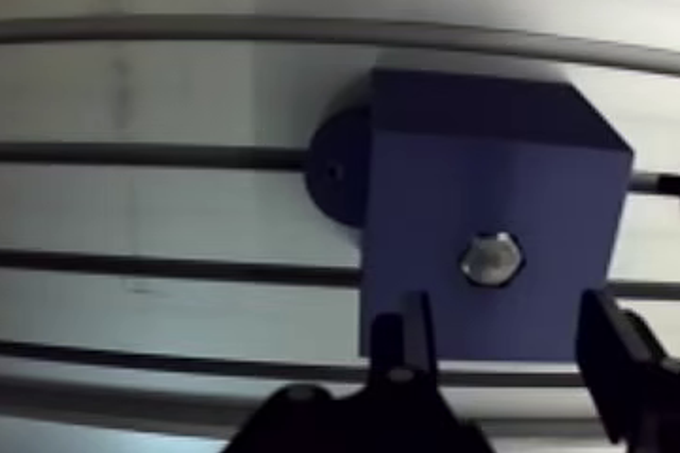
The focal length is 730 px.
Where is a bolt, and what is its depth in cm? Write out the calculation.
Position in the image: (492, 263)
Edges: (461, 259), (524, 259)
Size in the image = 524 − 461 = 63 px
Real size ≈ 1.9 cm
Distance from the camera = focal length × real size ÷ size in the image = 730 × 1.9 ÷ 63 = 22.0 cm
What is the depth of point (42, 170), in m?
0.269
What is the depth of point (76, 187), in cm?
27.3
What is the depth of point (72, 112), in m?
0.258
